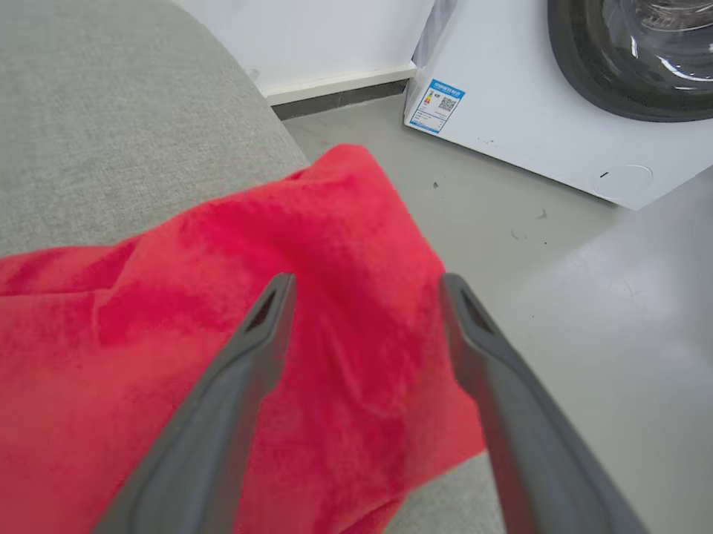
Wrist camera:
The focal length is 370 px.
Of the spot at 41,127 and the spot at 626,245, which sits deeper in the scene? The spot at 626,245.
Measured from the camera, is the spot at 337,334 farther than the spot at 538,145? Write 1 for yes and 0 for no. 0
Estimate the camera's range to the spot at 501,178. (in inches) Around 30.2 in.
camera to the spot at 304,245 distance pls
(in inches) Around 4.7 in.
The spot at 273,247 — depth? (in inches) Around 4.9 in.
